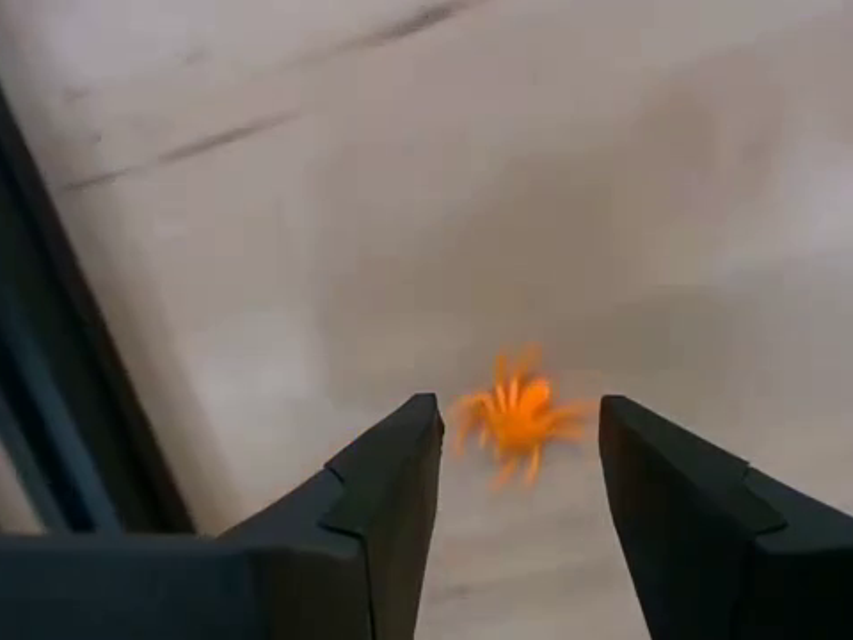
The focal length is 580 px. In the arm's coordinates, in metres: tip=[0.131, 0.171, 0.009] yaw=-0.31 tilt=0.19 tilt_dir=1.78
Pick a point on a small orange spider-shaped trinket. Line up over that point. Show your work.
Small orange spider-shaped trinket: pixel (516, 422)
Spot straight below the gripper: (528, 390)
Gap right in the image ≈ -0.003 m
Gap up in the image ≈ -0.007 m
Image right, in the arm's axes = (cos(yaw), sin(yaw)) = (cos(-0.31), sin(-0.31)) = (0.952, -0.305)
Image up, in the arm's axes = (-sin(yaw), cos(yaw)) = (0.305, 0.952)
Move = gap right × image right + gap up × image up = -0.003 × (0.952, -0.305) + (-0.007) × (0.305, 0.952) = (-0.005, -0.006) m
Goal = tip + move = (0.131, 0.171) + (-0.005, -0.006) = (0.126, 0.165) m
Length of the move = √((-0.005)² + (-0.006)²) = 0.008 m
Already lined up (within 0.02 m)? 0.008 < 0.02, so yes
